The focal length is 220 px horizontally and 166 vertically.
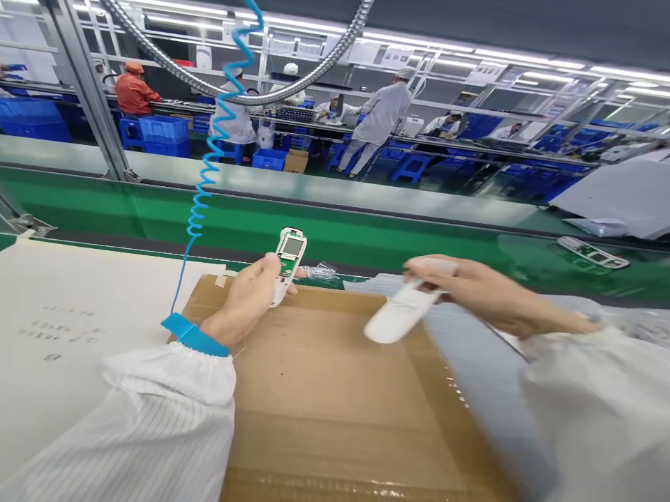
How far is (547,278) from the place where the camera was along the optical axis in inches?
54.07

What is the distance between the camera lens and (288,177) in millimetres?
3041

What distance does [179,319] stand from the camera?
186 millimetres

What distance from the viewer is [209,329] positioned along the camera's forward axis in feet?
0.602

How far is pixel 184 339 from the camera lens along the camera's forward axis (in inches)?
6.82

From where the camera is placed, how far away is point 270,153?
2.736 metres

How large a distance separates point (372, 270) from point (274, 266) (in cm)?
25.5

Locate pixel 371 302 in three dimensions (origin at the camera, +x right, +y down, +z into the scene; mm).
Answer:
(53, 114, 403)

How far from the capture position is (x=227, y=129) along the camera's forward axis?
251.7 centimetres

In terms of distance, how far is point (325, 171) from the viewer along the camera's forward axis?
421.0 cm

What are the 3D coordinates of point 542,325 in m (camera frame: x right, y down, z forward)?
(0.171, 0.087, 0.263)

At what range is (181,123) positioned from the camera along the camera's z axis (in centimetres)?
224.5

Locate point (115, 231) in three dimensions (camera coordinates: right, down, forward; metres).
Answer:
(-0.889, -0.109, 0.667)
